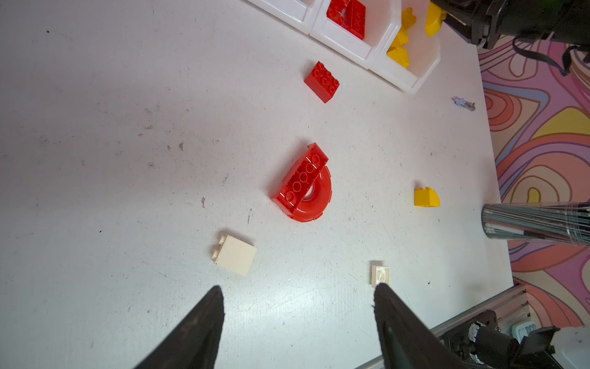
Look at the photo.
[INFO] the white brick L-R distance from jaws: left by 6.7 cm
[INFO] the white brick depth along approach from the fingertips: 10.7 cm
